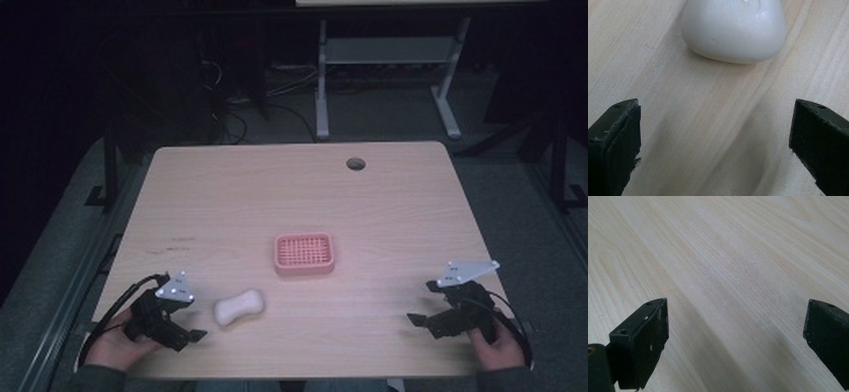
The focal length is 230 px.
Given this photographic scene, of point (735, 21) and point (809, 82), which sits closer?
point (735, 21)

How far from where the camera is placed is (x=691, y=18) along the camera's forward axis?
108mm

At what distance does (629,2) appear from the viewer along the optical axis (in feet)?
0.435

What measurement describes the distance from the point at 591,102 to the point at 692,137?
59mm

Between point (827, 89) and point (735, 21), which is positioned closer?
point (735, 21)

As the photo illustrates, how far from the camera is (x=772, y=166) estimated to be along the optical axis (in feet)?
0.411

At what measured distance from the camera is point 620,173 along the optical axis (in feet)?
0.234

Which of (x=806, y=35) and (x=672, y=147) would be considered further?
(x=806, y=35)

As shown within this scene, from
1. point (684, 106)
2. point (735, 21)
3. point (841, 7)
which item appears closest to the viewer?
point (735, 21)

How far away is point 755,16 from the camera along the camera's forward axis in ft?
0.349

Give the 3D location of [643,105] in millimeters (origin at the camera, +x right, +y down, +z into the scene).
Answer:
(-42, 4, 123)

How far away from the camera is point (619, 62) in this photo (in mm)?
126

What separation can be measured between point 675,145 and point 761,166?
48 millimetres

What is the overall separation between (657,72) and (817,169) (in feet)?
0.298

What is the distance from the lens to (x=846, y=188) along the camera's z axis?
2.83 inches

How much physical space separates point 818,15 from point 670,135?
0.372ft

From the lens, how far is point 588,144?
0.060 metres

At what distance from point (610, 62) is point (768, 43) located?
86 millimetres

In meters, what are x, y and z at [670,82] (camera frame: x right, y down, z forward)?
(-0.028, -0.009, 0.127)

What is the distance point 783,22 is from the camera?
4.52 inches

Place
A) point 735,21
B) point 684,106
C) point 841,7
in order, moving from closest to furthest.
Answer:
point 735,21 < point 684,106 < point 841,7

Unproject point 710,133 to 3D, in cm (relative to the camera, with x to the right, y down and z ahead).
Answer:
(-0.5, 2.0, 12.4)

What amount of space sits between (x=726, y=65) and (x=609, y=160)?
0.086 m
